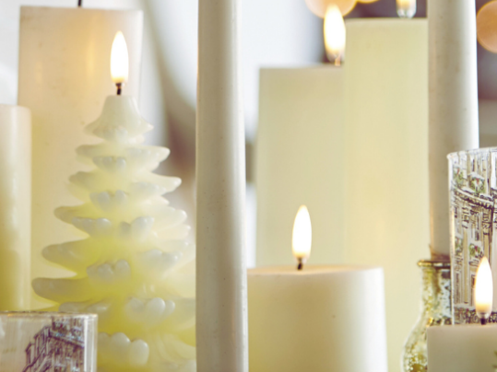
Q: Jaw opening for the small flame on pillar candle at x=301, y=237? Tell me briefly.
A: Somewhere near 0.3 in.
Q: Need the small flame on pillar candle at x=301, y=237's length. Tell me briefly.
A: close to 1.2 in
